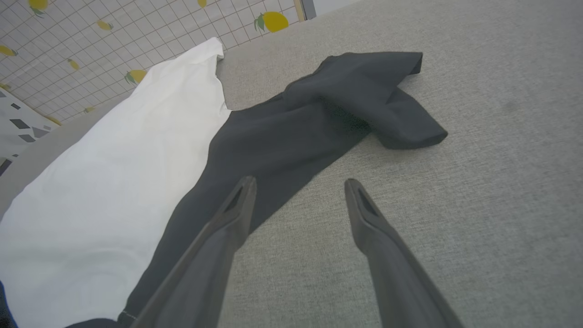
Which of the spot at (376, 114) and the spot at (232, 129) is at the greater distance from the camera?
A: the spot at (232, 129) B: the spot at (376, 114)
A
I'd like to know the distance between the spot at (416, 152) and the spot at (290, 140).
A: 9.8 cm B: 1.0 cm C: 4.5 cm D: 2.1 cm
A
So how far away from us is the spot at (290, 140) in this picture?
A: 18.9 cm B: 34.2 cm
A
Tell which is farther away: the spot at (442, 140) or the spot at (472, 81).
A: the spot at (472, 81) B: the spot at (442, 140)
A
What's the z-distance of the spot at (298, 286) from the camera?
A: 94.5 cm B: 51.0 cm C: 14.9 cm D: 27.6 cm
C
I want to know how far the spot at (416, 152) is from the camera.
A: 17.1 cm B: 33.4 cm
A
